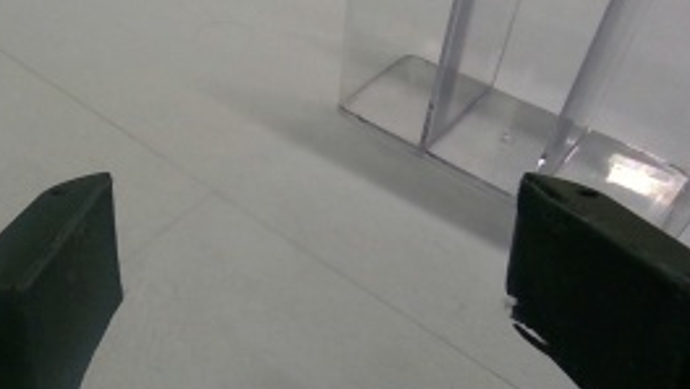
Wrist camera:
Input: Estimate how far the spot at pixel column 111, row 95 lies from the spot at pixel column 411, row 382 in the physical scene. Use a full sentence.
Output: The estimated distance from the spot at pixel column 111, row 95 to the spot at pixel column 411, row 382 is 6.8 inches.
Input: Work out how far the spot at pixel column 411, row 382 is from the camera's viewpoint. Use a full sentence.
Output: From where the picture was taken, the spot at pixel column 411, row 382 is about 6.5 inches away.
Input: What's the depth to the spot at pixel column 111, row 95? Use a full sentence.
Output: The spot at pixel column 111, row 95 has a depth from the camera of 9.5 inches.
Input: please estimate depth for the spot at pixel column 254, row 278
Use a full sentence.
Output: Relative to the camera, the spot at pixel column 254, row 278 sits at a depth of 7.2 inches.
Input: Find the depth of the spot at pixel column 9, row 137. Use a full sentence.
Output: From where the picture was taken, the spot at pixel column 9, row 137 is about 8.5 inches away.
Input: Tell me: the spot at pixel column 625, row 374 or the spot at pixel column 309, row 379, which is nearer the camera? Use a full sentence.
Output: When the spot at pixel column 625, row 374 and the spot at pixel column 309, row 379 are compared by distance to the camera, the closer is the spot at pixel column 625, row 374.
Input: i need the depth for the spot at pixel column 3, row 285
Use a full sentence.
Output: In camera coordinates, the spot at pixel column 3, row 285 has a depth of 2.4 inches.
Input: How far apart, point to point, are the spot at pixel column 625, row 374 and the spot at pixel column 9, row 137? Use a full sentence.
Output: The direct distance between the spot at pixel column 625, row 374 and the spot at pixel column 9, row 137 works out to 8.9 inches.
